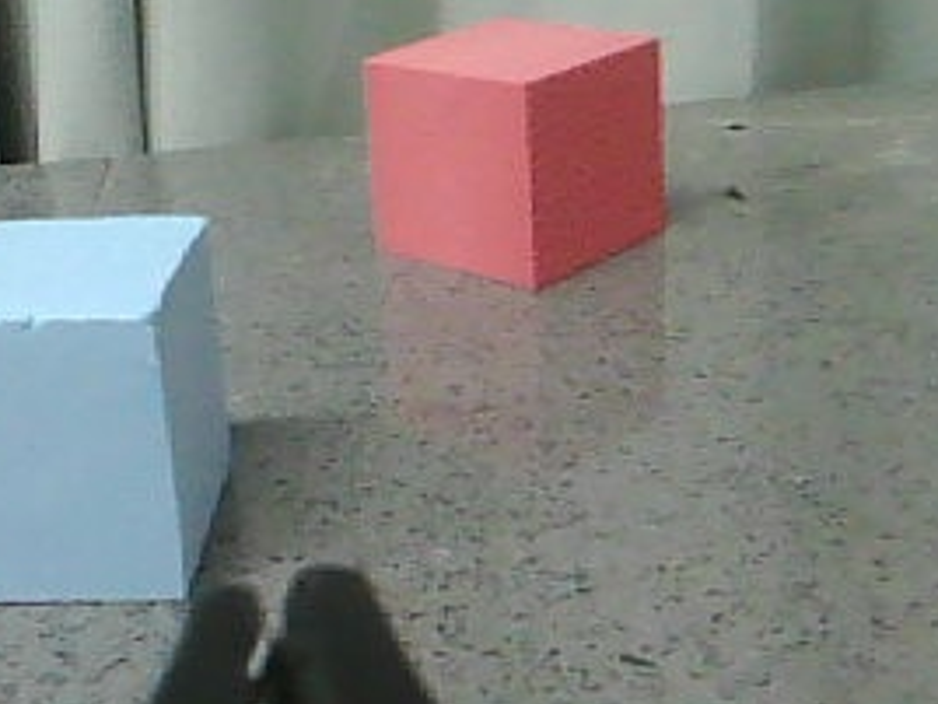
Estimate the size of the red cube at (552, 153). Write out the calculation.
Actual size: about 8.4 cm
Edges: (372, 161), (662, 149)
Apparent size = sqrt((662 - 372)^2 + (161 - 149)^2) = 290 px
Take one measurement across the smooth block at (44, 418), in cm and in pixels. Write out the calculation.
Actual size: about 8.0 cm
Edges: (37, 224), (51, 602)
Apparent size = sqrt((51 - 37)^2 + (602 - 224)^2) = 378 px
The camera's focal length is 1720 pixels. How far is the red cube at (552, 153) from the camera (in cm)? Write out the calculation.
Distance from the camera = focal length * actual size / apparent size = 1720 * 8.4 / 290 = 49.8 cm
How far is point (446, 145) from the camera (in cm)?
48.4
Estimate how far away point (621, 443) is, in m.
0.385
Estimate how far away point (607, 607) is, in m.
0.322
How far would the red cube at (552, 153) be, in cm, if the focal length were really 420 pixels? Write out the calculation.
Distance from the camera = focal length * actual size / apparent size = 420 * 8.4 / 290 = 12.2 cm
